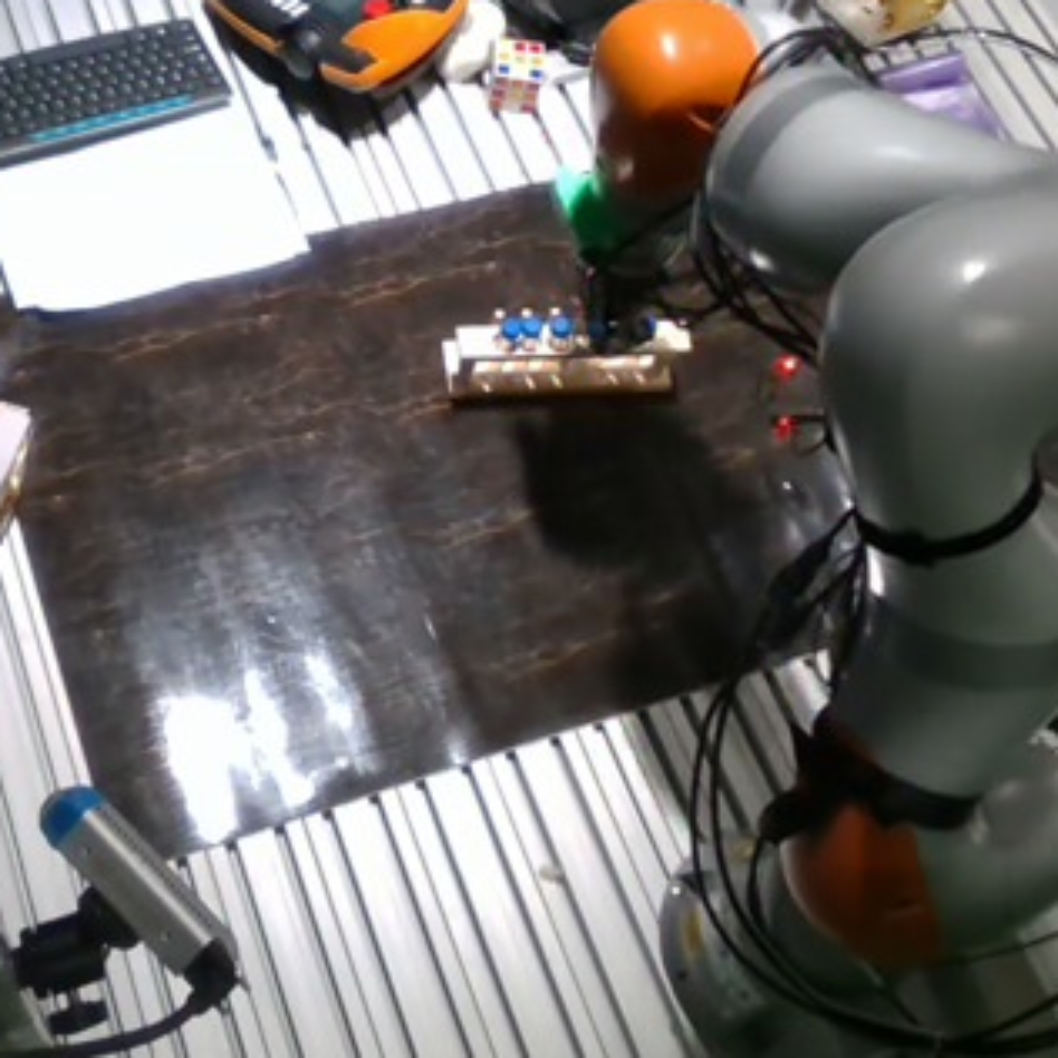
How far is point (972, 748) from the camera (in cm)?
90.3
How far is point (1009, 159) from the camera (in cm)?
87.7
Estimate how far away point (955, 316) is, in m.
0.766
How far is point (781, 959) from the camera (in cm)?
115.2
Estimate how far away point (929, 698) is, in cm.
90.4
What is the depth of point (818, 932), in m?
0.977
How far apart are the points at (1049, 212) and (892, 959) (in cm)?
47.4
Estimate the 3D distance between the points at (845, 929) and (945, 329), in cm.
40.8
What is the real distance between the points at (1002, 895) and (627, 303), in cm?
62.1
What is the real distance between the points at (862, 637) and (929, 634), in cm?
6.7
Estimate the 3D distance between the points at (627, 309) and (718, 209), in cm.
37.0
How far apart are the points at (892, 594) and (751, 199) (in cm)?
26.1
